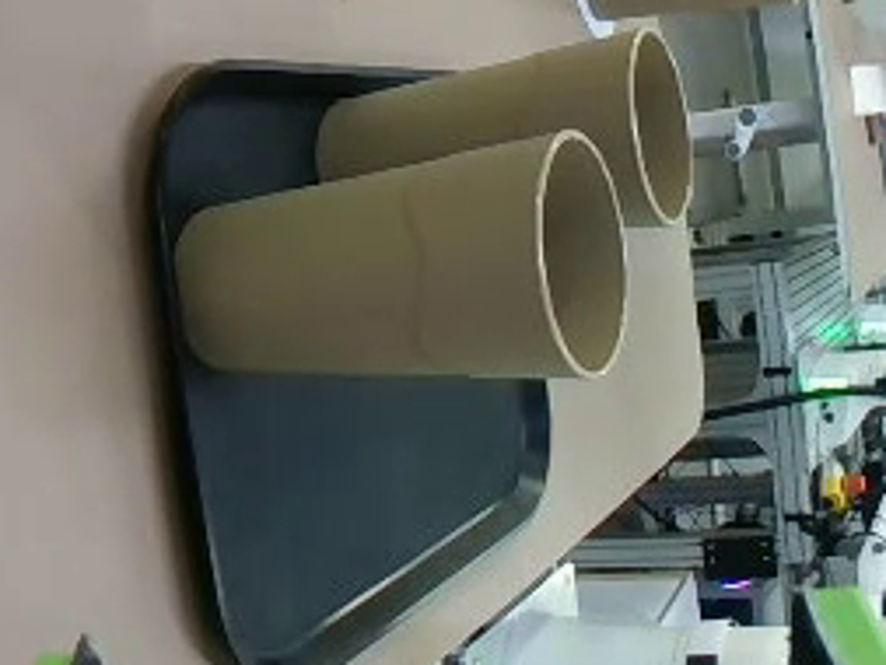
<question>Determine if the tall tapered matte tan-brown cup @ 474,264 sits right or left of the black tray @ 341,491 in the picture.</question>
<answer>right</answer>
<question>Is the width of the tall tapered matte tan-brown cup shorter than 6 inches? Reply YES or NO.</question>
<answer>YES</answer>
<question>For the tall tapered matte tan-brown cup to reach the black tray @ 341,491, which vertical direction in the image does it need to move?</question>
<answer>down</answer>
